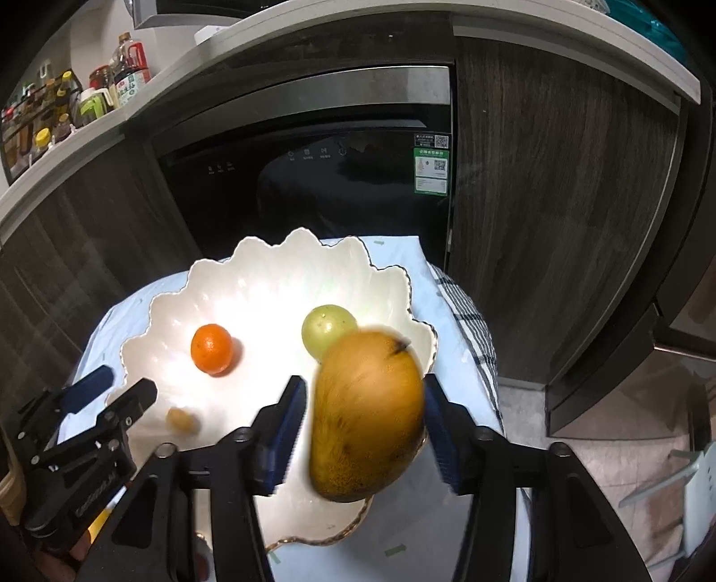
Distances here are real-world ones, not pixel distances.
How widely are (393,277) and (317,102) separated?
0.870ft

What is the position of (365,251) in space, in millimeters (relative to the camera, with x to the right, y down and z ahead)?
(3, -49, 236)

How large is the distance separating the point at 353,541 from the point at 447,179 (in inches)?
15.25

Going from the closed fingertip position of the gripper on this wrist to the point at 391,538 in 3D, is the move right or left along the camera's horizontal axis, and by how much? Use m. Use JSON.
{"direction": "right", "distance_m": 0.019}

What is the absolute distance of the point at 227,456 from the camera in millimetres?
63

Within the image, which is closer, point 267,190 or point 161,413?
point 161,413

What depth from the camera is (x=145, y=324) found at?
0.305 metres

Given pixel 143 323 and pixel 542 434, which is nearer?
pixel 143 323

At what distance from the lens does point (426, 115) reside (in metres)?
0.259

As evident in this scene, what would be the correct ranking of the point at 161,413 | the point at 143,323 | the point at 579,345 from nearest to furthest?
the point at 161,413
the point at 143,323
the point at 579,345

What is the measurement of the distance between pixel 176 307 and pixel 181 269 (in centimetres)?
47.1

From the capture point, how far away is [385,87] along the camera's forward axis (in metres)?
0.244

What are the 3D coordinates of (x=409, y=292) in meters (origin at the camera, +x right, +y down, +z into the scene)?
(0.034, -0.012, 0.197)

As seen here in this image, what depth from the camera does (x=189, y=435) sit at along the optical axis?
194 millimetres

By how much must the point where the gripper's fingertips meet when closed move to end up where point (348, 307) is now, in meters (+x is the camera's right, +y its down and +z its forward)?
(-0.013, -0.037, 0.119)

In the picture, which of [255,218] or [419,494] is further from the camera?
[255,218]

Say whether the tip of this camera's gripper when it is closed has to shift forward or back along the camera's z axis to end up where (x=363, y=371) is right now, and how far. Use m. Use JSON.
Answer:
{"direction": "back", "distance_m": 0.035}

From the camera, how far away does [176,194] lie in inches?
19.06

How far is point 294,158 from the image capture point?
358 mm

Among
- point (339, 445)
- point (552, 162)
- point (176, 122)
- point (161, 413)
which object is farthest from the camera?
point (176, 122)

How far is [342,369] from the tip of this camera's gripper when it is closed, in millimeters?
37

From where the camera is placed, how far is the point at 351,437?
0.086 metres

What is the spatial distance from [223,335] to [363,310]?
12.9 centimetres

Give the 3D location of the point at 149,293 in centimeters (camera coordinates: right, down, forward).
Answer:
(-34.8, -2.5, 35.2)

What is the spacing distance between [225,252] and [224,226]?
89mm

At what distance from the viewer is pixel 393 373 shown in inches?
3.76

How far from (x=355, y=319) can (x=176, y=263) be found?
613mm
